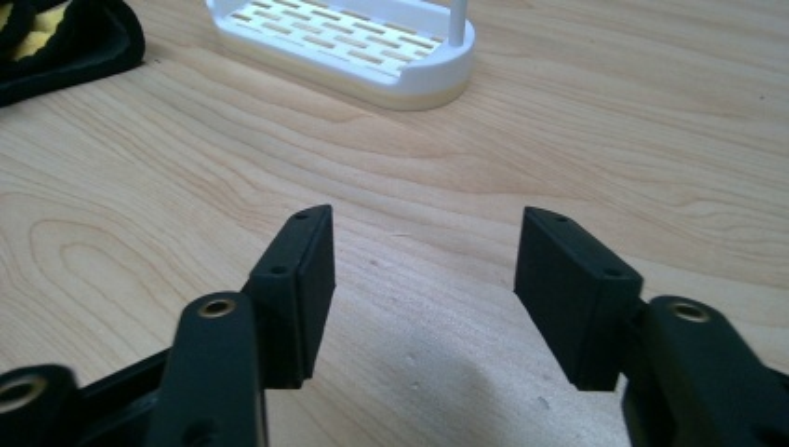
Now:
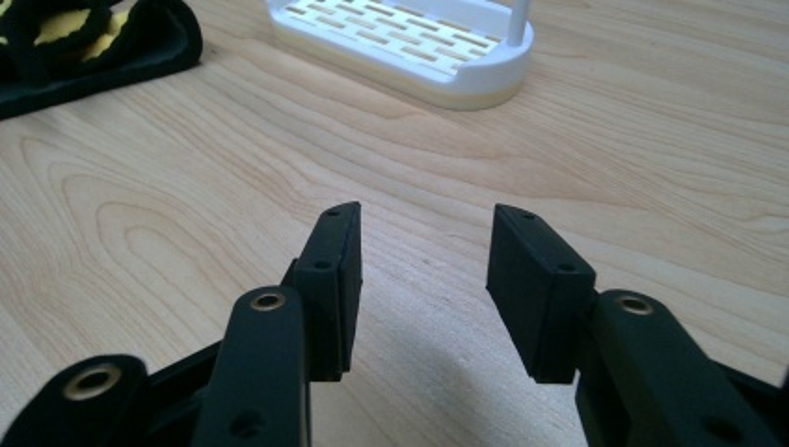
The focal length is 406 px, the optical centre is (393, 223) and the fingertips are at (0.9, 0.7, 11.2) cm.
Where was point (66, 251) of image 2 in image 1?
out of view
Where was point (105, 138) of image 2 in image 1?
[39, 153]
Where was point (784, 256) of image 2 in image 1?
[712, 237]
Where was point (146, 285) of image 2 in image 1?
[83, 304]
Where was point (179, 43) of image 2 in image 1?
[120, 43]
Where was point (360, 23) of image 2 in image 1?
[306, 28]
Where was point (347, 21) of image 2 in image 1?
[293, 26]
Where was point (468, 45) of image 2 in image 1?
[413, 47]
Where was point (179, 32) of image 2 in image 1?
[119, 31]
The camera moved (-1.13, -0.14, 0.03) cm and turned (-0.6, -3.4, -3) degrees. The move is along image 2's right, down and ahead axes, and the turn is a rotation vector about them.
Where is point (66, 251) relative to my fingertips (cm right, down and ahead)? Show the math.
Match in image 1: out of view, so can't triangulate
Estimated depth ≈ 15.9 cm
Right of the camera ≈ -13.0 cm
Down from the camera ≈ 1.1 cm
From the fingertips = (right, down, depth) - fingertips = (-13.0, 1.1, 15.9) - (0.9, 0.7, 11.2) = (-13.9, 0.4, 4.7) cm
Between the fingers? no
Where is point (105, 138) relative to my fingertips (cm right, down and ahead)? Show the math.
Match in image 1: (39, 153)
Lens distortion: small
Without the rotation = (39, 153) rotated by (0.6, 3.4, 3) degrees = (83, 135)
Disparity in x = 83 - 105 = -22 px
Pixels from centre = 83 - 393 = -310 px
Depth = (focal length × move right - pixels from centre × move ahead) / disparity = (406 × (-1.13) - (-310) × 0.03) / (-22) = (-458.78 - (-9.3)) / (-22) = -449.48 / (-22) = 20.4 cm
Right of the camera ≈ -14.6 cm
Down from the camera ≈ -4.3 cm
From the fingertips = (right, down, depth) - fingertips = (-14.6, -4.3, 20.4) - (0.9, 0.7, 11.2) = (-15.5, -5.0, 9.2) cm
Between the fingers? no
